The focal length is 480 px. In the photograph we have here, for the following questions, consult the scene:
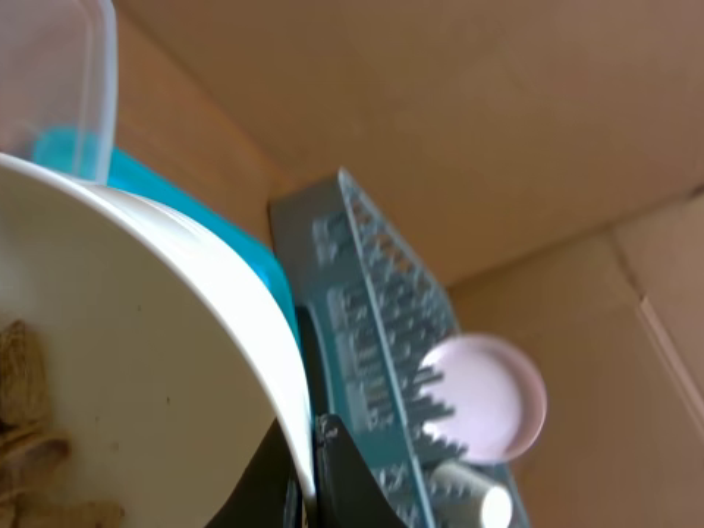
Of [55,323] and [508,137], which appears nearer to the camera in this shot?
[55,323]

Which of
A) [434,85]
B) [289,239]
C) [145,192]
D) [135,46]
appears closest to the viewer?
[145,192]

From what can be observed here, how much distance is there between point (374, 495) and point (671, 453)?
1165 mm

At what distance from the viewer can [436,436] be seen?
0.698 metres

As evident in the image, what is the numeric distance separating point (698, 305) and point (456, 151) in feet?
2.158

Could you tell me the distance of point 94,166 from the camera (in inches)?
8.12

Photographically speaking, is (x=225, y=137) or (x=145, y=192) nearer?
(x=145, y=192)

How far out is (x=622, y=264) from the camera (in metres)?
1.144

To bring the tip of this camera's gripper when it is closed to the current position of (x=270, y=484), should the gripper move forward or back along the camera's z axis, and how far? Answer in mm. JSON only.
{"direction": "back", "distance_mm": 32}

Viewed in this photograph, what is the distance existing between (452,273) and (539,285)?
212mm

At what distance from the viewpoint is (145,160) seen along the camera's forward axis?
411mm

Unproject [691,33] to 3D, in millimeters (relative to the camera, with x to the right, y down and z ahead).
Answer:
(473, -324, 710)

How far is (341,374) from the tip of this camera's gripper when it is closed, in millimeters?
393

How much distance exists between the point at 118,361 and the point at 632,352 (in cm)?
117.1

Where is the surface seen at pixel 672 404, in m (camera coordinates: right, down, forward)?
(0.642, 0.282, 1.014)

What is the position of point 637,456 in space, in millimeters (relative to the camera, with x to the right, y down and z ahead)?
(572, 389, 1008)

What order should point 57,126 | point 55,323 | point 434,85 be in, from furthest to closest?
point 434,85 > point 57,126 > point 55,323

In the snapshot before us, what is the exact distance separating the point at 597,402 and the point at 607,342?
134mm

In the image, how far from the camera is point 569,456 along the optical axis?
1.055m

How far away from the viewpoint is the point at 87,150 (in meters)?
0.213

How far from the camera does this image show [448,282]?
4.066 ft

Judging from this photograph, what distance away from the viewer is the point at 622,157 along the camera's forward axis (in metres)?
0.942

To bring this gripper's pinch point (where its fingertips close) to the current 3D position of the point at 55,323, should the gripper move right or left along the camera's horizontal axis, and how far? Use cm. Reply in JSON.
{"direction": "left", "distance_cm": 7.1}

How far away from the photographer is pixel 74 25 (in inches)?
10.22

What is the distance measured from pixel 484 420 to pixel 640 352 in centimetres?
54.4

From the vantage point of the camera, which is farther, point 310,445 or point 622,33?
point 622,33

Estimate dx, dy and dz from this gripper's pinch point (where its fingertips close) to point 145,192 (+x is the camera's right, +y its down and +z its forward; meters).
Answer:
(-0.161, -0.093, 0.285)
